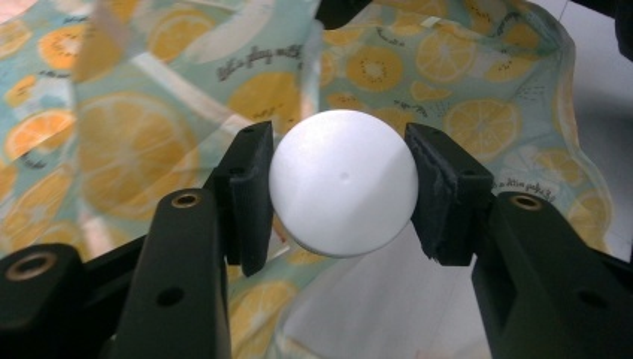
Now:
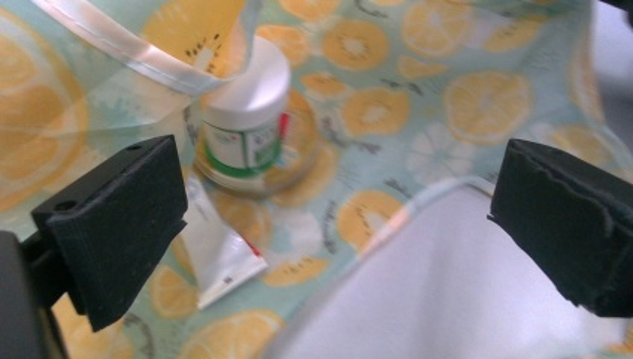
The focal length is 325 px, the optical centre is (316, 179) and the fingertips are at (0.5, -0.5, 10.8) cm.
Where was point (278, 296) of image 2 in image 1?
[296, 272]
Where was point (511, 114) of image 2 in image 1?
[501, 137]
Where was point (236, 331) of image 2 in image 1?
[264, 294]
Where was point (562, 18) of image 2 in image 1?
[550, 58]
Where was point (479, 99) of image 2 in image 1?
[476, 123]
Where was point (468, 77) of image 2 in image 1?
[468, 102]
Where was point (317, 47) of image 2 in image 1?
[341, 69]
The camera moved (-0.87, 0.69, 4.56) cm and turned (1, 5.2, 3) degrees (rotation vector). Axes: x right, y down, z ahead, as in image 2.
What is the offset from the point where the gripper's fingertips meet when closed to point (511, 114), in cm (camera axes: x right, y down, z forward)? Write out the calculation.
In image 1: (501, 137)
Lens distortion: small
Without the rotation = (501, 137) rotated by (-1, -5.2, -3) degrees = (461, 136)
Disparity in x = 461 - 511 = -50 px
Pixels from centre = 461 - 316 = 145 px
Depth = (focal length * move right - pixels from centre * move ahead) / disparity = (325 * (-0.87) - 145 * 4.56) / (-50) = (-282.75 - 661.2) / (-50) = -943.95 / (-50) = 18.9 cm
Right of the camera = (x - centre x) * depth / focal length = (511 - 316) * 18.9 / 325 = 11.3 cm
Down from the camera = (y - centre y) * depth / focal length = (114 - 179) * 18.9 / 325 = -3.8 cm
Offset = (right, down, depth) - fingertips = (11.3, -3.8, 18.9) - (0.5, -0.5, 10.8) = (10.8, -3.3, 8.1) cm
Would closing now pinch that exact spot? no
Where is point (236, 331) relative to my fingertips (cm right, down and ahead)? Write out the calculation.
In image 1: (264, 294)
Lens distortion: small
Without the rotation = (264, 294) rotated by (-1, -5.2, -3) degrees = (239, 306)
Disparity in y = 306 - 331 = -25 px
Pixels from centre = 306 - 179 = 127 px
Depth = (focal length * move down - pixels from centre * move ahead) / disparity = (325 * 0.69 - 127 * 4.56) / (-25) = (224.25 - 579.12) / (-25) = -354.87 / (-25) = 14.2 cm
Right of the camera = (x - centre x) * depth / focal length = (236 - 316) * 14.2 / 325 = -3.5 cm
Down from the camera = (y - centre y) * depth / focal length = (331 - 179) * 14.2 / 325 = 6.6 cm
Offset = (right, down, depth) - fingertips = (-3.5, 6.6, 14.2) - (0.5, -0.5, 10.8) = (-4.0, 7.1, 3.4) cm
Would closing now pinch that exact spot? no
